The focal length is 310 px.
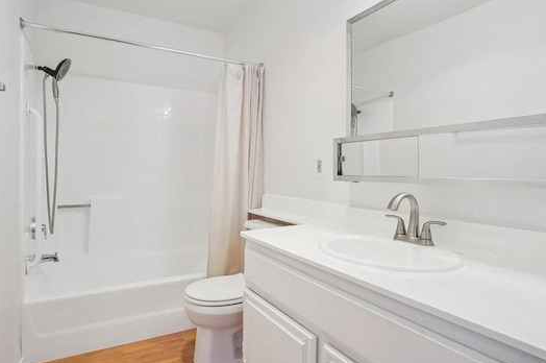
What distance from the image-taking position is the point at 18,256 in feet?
5.57

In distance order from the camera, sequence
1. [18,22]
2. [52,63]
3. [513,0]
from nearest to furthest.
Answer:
1. [513,0]
2. [18,22]
3. [52,63]

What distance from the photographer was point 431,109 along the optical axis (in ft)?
4.16

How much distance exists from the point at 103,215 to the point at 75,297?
2.80ft

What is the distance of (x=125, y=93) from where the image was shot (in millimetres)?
2647

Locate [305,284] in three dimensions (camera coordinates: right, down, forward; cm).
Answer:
(12, 37, 113)

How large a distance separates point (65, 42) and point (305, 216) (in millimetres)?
2306

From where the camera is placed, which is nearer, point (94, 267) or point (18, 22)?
point (18, 22)

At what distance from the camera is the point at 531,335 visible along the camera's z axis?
2.00 ft

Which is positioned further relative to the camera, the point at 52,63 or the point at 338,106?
the point at 52,63

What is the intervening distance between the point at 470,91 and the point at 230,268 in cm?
182

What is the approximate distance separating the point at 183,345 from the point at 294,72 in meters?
1.95

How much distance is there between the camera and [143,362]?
1.87m

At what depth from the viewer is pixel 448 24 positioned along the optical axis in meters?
1.21

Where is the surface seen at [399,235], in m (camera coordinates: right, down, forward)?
(0.51, 0.22, 1.29)

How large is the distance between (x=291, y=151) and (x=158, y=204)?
1.47 m

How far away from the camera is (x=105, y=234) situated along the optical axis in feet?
8.61

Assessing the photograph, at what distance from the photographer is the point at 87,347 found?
6.38 ft

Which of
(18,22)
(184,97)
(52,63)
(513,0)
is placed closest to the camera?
(513,0)

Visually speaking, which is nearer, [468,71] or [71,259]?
[468,71]

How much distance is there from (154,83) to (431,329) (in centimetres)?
278

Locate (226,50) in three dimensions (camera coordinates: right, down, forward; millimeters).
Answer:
(-457, -1284, 2982)

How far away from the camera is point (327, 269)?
1.02 m
